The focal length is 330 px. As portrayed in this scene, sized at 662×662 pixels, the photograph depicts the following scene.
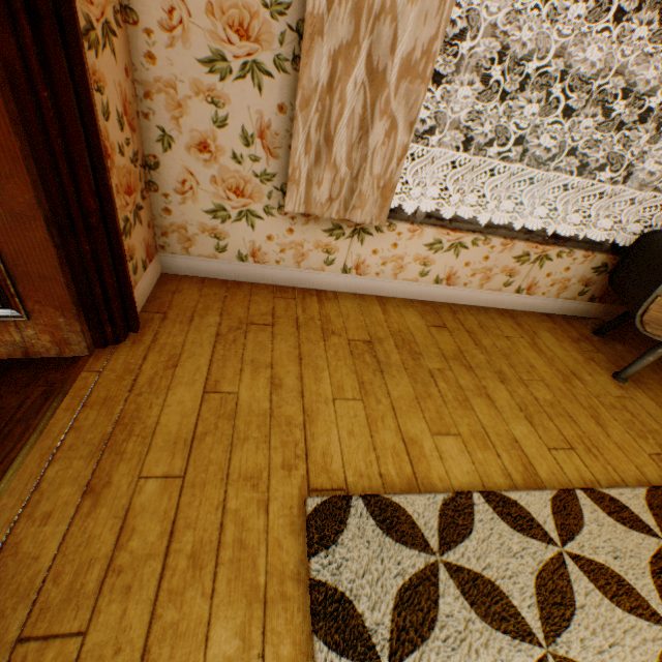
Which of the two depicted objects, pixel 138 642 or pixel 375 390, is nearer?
pixel 138 642

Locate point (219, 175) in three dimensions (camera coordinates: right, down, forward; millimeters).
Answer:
(-712, -997, 2119)

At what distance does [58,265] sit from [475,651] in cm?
216

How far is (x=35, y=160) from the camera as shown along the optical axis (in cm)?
123

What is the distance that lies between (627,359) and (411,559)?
278cm

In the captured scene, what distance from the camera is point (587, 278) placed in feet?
9.87

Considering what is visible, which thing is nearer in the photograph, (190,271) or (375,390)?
(375,390)

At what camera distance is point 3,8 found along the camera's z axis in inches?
38.9

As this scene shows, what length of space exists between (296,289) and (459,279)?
4.61ft

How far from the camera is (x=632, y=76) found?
2.09 meters

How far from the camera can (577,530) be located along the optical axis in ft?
4.86

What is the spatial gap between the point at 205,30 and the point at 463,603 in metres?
2.79

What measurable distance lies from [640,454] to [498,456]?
98 cm

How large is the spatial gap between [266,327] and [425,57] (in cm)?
178

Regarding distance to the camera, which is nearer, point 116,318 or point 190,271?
point 116,318

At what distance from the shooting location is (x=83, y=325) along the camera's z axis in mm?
1648

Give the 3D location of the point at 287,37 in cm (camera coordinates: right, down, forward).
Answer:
(-23, -155, 174)

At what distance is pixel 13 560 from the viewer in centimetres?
106

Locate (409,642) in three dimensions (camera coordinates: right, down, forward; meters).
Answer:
(0.25, 1.02, 1.08)

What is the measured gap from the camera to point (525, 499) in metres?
1.55

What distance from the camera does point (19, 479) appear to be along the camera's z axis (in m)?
1.24

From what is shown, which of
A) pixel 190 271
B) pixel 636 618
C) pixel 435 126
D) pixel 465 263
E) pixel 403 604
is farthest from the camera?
pixel 465 263

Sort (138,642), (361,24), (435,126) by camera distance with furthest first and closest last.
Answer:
(435,126) > (361,24) > (138,642)
